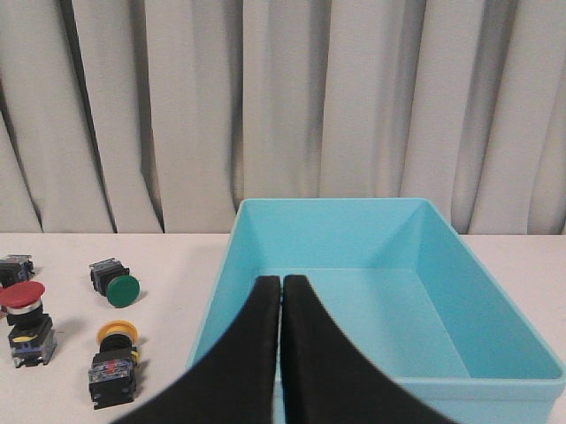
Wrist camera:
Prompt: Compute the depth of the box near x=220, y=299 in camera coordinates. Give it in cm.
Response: ~37.6 centimetres

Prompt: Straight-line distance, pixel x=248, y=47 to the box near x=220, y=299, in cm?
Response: ~34.3 centimetres

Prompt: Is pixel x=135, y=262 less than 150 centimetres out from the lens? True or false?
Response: true

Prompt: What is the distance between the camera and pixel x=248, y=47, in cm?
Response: ~56.7 centimetres

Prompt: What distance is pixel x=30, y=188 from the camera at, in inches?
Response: ~27.3 inches

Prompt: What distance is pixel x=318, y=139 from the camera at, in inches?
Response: ~25.2 inches

